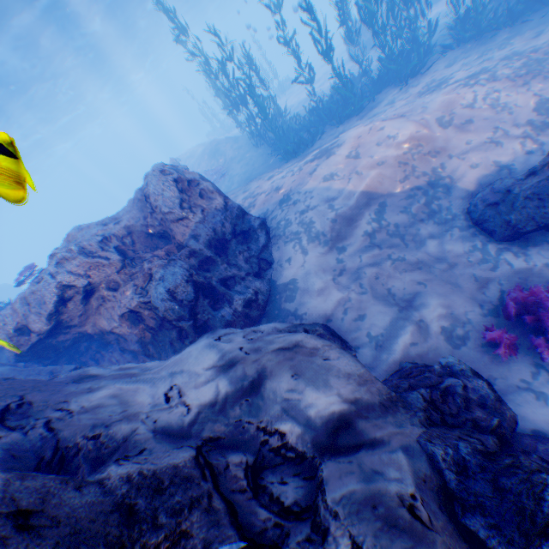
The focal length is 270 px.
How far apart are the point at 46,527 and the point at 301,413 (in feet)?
6.76

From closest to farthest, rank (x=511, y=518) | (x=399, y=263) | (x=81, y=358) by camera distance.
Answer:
(x=511, y=518)
(x=399, y=263)
(x=81, y=358)

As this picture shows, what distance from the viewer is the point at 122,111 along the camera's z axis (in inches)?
2250

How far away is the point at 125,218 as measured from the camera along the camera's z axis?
23.4 feet

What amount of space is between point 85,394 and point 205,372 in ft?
4.54

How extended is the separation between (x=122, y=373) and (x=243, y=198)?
7.45 meters

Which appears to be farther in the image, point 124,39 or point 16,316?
point 124,39

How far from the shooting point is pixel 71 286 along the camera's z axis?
544 centimetres

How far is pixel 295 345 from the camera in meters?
3.54

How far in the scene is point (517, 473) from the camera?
2.18 metres

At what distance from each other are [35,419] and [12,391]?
0.53m

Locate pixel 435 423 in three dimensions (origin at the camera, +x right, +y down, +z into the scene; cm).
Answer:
(171, 158, 292)

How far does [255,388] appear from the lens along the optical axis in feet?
10.3

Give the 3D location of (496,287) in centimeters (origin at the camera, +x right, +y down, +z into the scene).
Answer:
(390, 23, 483)

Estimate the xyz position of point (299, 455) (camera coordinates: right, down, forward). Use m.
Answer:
(0.25, 1.78, 2.70)

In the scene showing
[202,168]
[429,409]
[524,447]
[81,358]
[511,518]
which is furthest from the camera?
[202,168]

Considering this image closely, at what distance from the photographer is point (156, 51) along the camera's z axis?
38.7 metres

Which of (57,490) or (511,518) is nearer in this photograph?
(57,490)

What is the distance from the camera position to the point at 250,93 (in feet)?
40.9

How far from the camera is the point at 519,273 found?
16.0ft

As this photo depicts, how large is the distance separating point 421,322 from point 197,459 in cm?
406

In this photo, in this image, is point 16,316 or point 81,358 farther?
point 81,358

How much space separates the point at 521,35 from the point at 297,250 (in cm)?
1002
